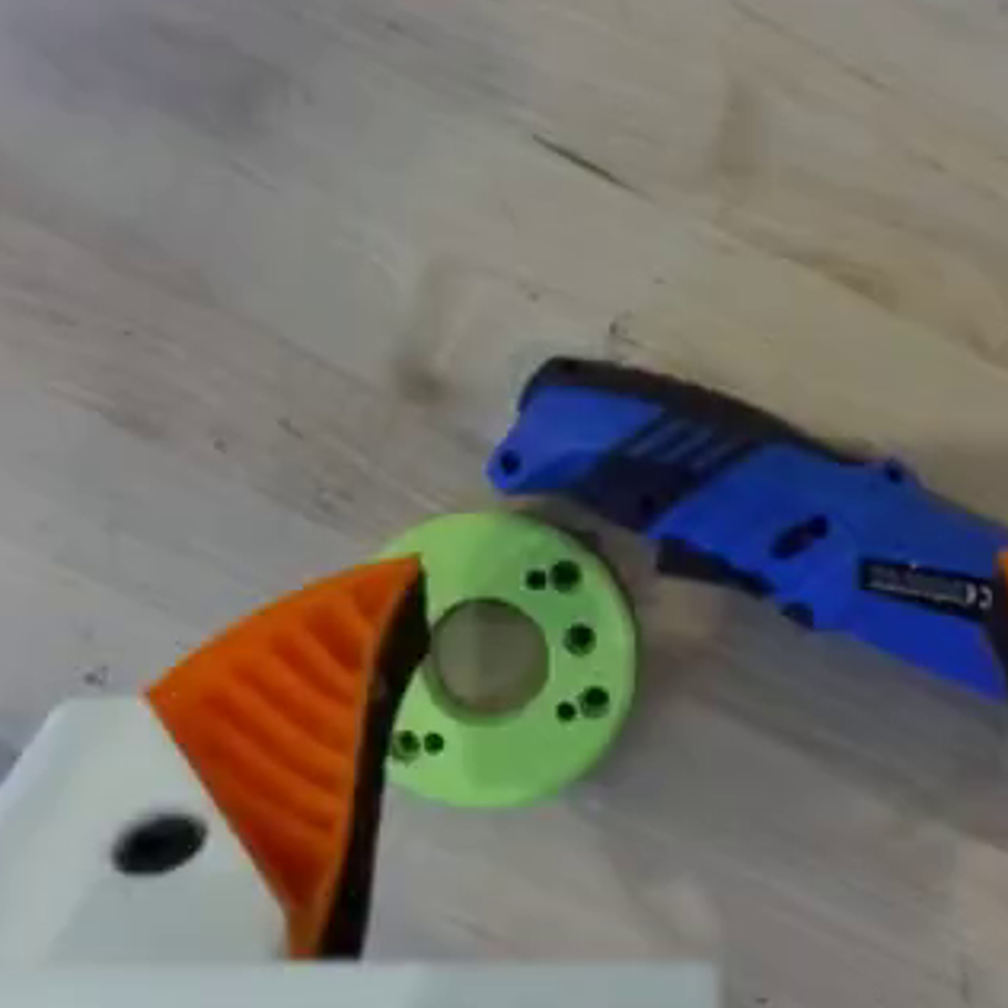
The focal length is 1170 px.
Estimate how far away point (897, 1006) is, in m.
0.371
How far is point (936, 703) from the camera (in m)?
0.369
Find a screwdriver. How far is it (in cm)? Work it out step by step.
Position in the image: (773, 527)
Edges: (768, 600), (828, 449)
Span in the image = sqrt((828 - 768)**2 + (600 - 449)**2) = 162 px
True span ~ 4.6 cm
Distance = focal length * true span / span in the image = 1170 * 4.6 / 162 = 33.2 cm
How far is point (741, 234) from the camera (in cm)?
36.3
